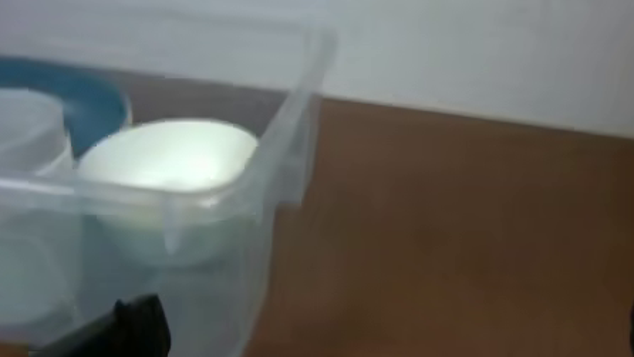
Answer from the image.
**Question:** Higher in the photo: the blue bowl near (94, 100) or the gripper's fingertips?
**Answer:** the blue bowl near (94, 100)

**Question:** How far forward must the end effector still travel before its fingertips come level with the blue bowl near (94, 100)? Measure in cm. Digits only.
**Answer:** 32.6

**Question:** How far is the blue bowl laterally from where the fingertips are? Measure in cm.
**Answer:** left 27.1

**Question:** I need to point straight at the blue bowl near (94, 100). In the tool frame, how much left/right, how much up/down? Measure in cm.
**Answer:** left 27.1 and down 6.1

